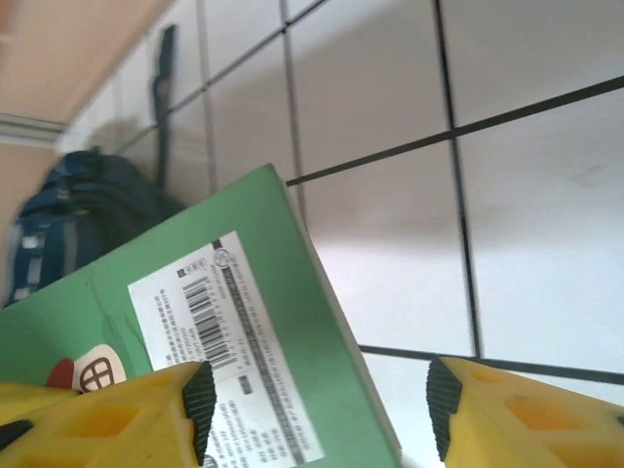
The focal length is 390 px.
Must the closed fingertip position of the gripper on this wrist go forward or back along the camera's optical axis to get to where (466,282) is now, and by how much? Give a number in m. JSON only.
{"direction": "forward", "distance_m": 0.074}

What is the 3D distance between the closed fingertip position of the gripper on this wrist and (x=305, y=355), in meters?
0.008

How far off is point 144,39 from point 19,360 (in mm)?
377

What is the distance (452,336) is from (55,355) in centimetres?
15.4

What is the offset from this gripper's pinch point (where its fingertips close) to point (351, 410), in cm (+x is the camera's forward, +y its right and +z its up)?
(0.2, 0.8, -0.9)

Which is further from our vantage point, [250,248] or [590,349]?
[590,349]

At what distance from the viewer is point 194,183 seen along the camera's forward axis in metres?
0.332

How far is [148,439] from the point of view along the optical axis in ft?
0.202

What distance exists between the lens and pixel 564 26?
0.139m

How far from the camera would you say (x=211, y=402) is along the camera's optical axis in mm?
94

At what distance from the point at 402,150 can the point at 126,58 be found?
394mm

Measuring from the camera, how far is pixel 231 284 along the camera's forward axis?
0.346 feet

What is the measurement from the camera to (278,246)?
103 millimetres

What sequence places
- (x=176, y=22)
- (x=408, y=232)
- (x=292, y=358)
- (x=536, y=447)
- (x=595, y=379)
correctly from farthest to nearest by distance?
1. (x=176, y=22)
2. (x=408, y=232)
3. (x=595, y=379)
4. (x=292, y=358)
5. (x=536, y=447)

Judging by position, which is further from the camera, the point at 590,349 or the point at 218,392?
the point at 590,349

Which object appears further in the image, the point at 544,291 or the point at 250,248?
the point at 544,291

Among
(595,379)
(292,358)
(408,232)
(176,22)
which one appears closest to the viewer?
(292,358)

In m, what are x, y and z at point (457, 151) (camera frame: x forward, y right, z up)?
(0.168, 0.064, 0.038)

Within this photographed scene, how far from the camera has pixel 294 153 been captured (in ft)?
0.793

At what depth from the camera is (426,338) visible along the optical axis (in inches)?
7.12

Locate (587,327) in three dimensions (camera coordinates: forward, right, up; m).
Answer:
(0.136, 0.099, -0.032)

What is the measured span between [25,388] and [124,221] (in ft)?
0.706

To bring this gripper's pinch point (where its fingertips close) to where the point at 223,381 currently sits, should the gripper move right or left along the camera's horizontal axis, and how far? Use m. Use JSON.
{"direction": "left", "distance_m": 0.026}

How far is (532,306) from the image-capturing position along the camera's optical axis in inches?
5.84

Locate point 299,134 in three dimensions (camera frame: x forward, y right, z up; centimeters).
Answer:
(23.8, -0.7, 6.4)

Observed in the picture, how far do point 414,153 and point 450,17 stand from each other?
0.199 ft

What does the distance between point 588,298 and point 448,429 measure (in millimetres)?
91
